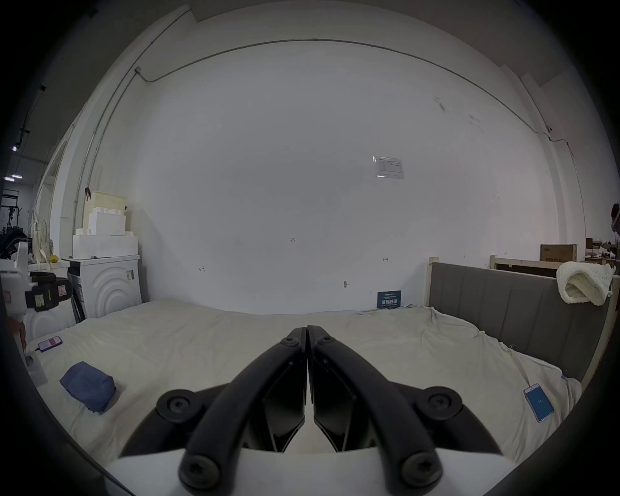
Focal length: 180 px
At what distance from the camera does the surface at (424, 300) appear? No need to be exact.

110 cm

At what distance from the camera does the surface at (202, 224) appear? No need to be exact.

114 cm

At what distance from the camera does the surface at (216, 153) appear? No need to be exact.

113 cm

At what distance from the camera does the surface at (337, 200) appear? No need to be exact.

114 cm

